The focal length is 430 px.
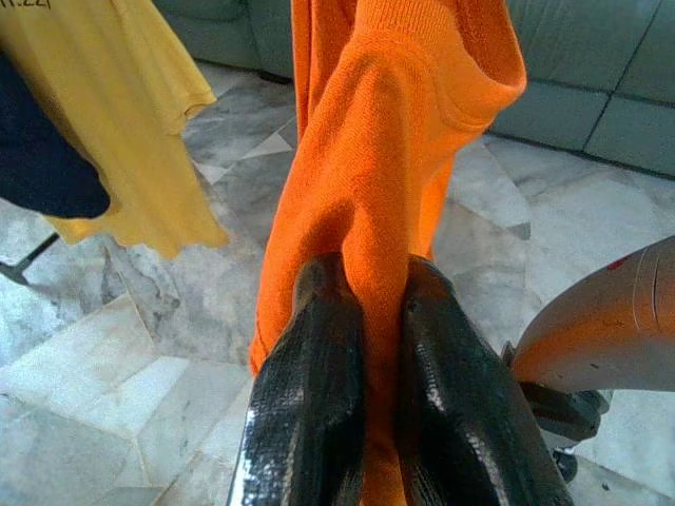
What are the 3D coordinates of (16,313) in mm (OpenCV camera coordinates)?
(-768, 150, 997)

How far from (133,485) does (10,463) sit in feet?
0.853

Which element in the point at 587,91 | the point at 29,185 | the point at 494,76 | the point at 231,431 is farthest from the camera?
the point at 587,91

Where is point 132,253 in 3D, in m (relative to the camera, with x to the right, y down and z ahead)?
(-0.523, 0.007, 1.060)

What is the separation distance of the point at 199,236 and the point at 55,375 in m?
0.424

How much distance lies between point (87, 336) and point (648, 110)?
132.9 cm

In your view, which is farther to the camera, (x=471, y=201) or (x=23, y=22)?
(x=471, y=201)

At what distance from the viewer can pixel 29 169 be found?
0.578 meters

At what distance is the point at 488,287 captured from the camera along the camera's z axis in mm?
915

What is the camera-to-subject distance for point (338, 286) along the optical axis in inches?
2.78

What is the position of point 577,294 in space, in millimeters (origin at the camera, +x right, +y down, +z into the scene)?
(170, 32, 304)

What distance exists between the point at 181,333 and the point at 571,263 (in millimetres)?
861

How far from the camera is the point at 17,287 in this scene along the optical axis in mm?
1042

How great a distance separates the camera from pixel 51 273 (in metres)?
1.053

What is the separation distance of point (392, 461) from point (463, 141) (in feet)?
0.273

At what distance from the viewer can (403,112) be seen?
78 mm

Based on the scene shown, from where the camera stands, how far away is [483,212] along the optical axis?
1.026 metres

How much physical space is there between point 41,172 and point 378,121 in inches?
26.46

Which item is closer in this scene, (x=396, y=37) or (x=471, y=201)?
(x=396, y=37)

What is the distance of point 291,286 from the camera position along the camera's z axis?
4.03 inches

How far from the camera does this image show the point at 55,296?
1011 millimetres

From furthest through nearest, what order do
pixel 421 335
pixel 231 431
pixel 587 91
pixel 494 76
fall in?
pixel 587 91 > pixel 231 431 > pixel 494 76 > pixel 421 335

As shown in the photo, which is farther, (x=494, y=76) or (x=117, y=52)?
(x=117, y=52)
